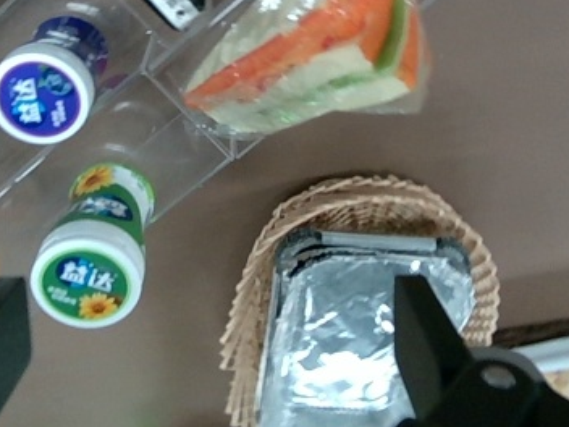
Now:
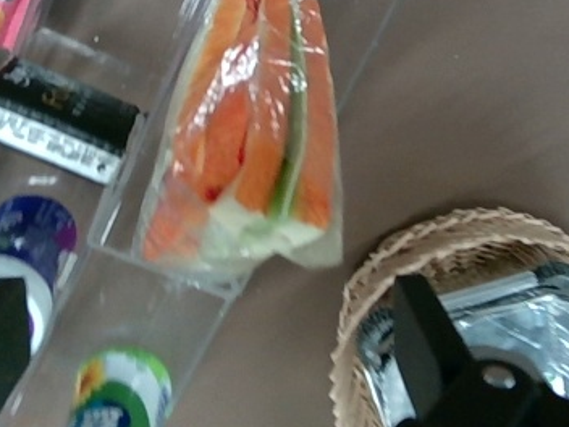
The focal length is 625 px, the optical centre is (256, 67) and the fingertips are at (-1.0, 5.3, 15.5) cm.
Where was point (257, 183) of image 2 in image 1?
[372, 44]
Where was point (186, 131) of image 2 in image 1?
out of view
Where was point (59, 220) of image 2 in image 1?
[102, 48]
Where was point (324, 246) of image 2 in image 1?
[404, 104]
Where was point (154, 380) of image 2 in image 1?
[146, 199]
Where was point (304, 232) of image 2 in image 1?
[397, 88]
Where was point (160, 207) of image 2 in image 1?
[265, 45]
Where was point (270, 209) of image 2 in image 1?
[376, 64]
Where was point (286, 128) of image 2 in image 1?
[389, 23]
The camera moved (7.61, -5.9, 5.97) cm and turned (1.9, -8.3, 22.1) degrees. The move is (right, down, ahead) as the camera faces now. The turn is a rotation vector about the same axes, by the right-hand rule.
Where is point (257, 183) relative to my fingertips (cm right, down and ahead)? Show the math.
Match in image 1: (372, 44)
Lens distortion: small
Without the rotation = (372, 44) rotated by (-1.9, 8.3, -22.1) degrees = (452, 3)
Disparity in x = 452 - 257 = 195 px
Pixels from centre = 452 - 256 = 196 px
Depth = (focal length · move right - pixels from centre · move ahead) / disparity = (625 · 7.61 - 196 · 5.97) / 195 = (4756.25 - 1170.12) / 195 = 3586.13 / 195 = 18.4 cm
Right of the camera = (x - centre x) · depth / focal length = (257 - 256) · 18.4 / 625 = 0.0 cm
Down from the camera = (y - centre y) · depth / focal length = (183 - 67) · 18.4 / 625 = 3.4 cm
Offset = (right, down, depth) - fingertips = (0.0, 3.4, 18.4) - (-1.0, 5.3, 15.5) = (1.0, -1.9, 2.9) cm
Between the fingers? no
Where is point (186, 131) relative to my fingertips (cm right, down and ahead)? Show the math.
Match in image 1: out of view, so can't triangulate
Depth by eye ≈ 18.6 cm
Right of the camera = (x - centre x) · depth / focal length = (186 - 256) · 18.6 / 625 = -2.1 cm
Down from the camera = (y - centre y) · depth / focal length = (131 - 67) · 18.6 / 625 = 1.9 cm
Offset = (right, down, depth) - fingertips = (-2.1, 1.9, 18.6) - (-1.0, 5.3, 15.5) = (-1.1, -3.4, 3.1) cm
Between the fingers? no
